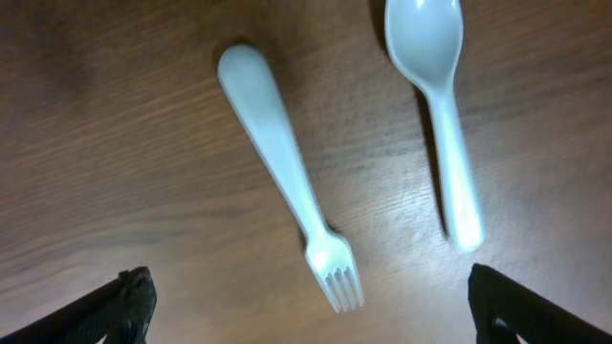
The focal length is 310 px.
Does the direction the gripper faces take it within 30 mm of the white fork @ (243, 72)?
No
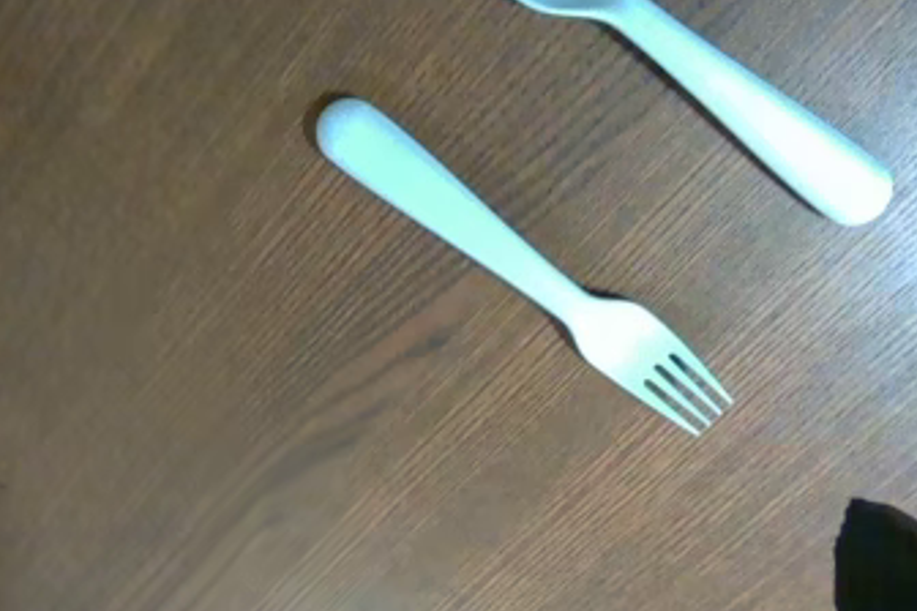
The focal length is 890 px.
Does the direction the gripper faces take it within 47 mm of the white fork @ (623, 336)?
No
